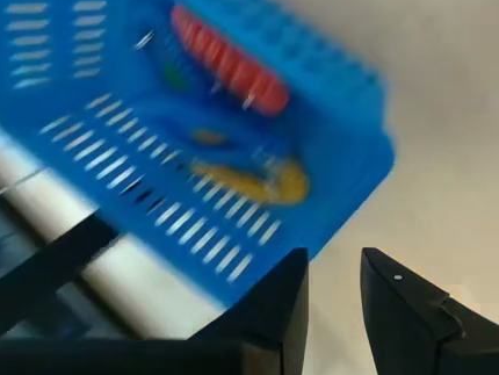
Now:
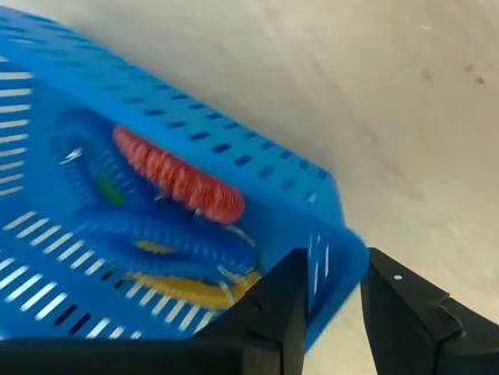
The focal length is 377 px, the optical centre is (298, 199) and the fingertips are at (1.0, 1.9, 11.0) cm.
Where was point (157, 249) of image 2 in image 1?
[210, 138]
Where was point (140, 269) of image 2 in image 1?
[195, 156]
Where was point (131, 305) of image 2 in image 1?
[187, 188]
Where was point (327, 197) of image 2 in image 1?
[373, 103]
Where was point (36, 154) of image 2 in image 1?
[113, 37]
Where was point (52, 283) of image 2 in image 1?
[124, 158]
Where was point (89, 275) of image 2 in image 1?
[154, 158]
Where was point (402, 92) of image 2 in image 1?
out of view
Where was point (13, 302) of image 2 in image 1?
[91, 170]
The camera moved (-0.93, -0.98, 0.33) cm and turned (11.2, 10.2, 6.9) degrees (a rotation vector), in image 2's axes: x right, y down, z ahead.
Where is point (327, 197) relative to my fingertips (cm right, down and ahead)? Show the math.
In image 1: (373, 103)
Lens distortion: small
Without the rotation = (373, 103) rotated by (-11.2, -10.2, -6.9) degrees = (297, 176)
Parallax in x = 297 - 327 = -30 px
Pixels from centre = 297 - 298 = -1 px
Depth = (focal length * move right - pixels from centre * move ahead) / parallax = (377 * (-0.93) - (-1) * 0.33) / (-30) = (-350.61 - (-0.33)) / (-30) = -350.28 / (-30) = 11.7 cm
Right of the camera = (x - centre x) * depth / focal length = (327 - 298) * 11.7 / 377 = 0.9 cm
Down from the camera = (y - centre y) * depth / focal length = (197 - 199) * 11.7 / 377 = -0.1 cm
From the fingertips = (right, down, depth) - fingertips = (0.9, -0.1, 11.7) - (1.0, 1.9, 11.0) = (-0.1, -2.0, 0.7) cm
Would the fingertips close on that exact spot? maybe
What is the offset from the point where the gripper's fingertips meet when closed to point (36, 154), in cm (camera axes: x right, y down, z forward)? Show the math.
In image 1: (113, 37)
Lens distortion: small, but the point shifts too little to triangulate reliably
Depth: about 16.7 cm
Right of the camera = (x - centre x) * depth / focal length = (36 - 298) * 16.7 / 377 = -11.6 cm
Down from the camera = (y - centre y) * depth / focal length = (154 - 199) * 16.7 / 377 = -2.0 cm
From the fingertips = (right, down, depth) - fingertips = (-11.6, -2.0, 16.7) - (1.0, 1.9, 11.0) = (-12.6, -3.9, 5.7) cm
Would the fingertips close on that exact spot? no
